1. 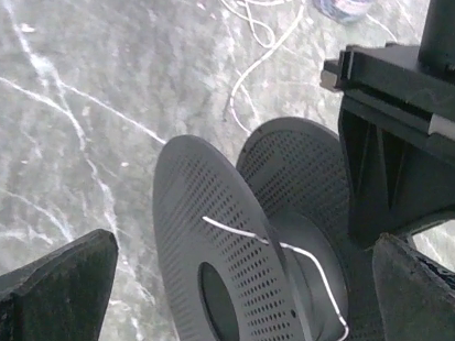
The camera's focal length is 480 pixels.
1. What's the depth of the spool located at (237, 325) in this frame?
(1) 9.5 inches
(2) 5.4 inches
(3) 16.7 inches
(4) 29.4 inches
1
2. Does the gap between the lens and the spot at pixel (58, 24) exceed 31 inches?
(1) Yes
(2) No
2
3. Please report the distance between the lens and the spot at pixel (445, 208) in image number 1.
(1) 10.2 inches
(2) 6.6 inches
2
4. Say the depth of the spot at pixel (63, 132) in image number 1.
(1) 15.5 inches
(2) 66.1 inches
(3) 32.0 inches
1
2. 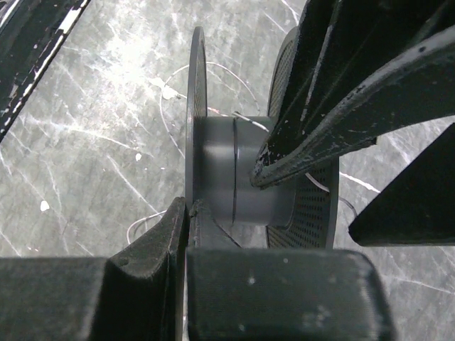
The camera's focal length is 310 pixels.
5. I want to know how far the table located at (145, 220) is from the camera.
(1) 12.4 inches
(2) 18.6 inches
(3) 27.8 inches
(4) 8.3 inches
1
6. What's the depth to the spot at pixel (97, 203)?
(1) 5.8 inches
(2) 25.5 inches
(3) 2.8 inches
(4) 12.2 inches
4
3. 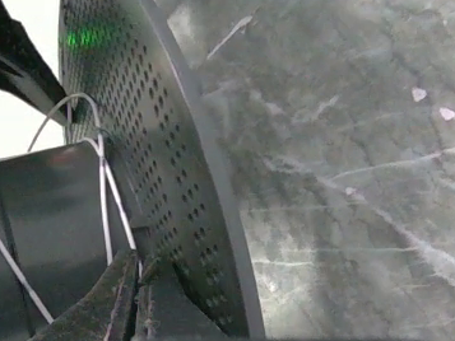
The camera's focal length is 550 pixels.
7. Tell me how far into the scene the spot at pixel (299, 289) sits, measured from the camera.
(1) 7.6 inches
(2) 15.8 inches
1
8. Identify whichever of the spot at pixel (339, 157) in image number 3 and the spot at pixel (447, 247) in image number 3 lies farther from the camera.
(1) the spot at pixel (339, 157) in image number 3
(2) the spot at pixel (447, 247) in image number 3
1
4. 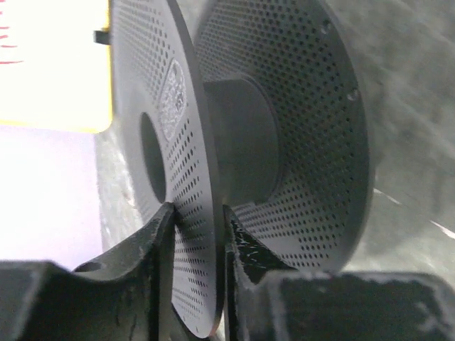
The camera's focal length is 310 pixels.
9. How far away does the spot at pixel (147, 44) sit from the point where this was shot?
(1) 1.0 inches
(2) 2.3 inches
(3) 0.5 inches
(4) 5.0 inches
4
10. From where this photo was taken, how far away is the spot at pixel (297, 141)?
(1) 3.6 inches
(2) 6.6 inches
2
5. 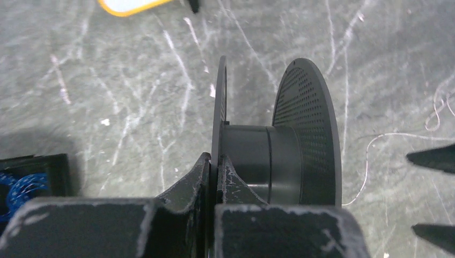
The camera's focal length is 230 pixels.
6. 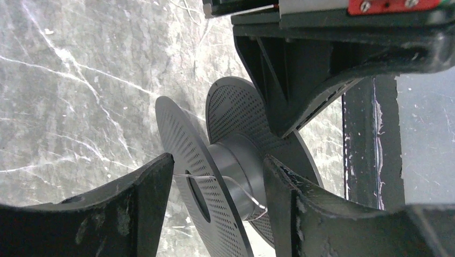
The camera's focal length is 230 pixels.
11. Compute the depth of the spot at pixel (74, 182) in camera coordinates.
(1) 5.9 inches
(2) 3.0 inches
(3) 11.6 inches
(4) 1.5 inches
3
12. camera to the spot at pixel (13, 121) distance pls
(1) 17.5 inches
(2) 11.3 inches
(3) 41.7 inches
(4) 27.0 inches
2
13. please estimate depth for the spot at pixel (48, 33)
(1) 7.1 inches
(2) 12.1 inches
2
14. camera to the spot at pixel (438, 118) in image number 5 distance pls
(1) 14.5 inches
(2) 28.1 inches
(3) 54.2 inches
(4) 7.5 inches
1
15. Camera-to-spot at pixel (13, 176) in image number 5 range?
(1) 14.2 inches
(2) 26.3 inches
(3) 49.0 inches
1
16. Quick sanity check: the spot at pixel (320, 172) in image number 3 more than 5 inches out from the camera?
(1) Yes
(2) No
1
